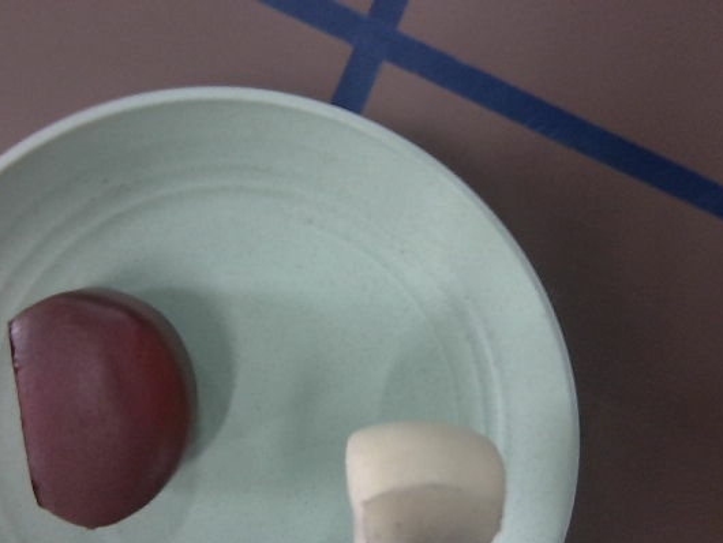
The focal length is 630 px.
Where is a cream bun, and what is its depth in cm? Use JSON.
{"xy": [424, 494], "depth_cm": 13.8}
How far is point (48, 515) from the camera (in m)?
0.197
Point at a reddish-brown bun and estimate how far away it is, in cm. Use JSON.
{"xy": [98, 405], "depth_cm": 17.1}
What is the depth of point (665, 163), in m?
0.200
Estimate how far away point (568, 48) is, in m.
0.195
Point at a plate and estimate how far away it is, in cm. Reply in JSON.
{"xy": [333, 246], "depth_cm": 19.5}
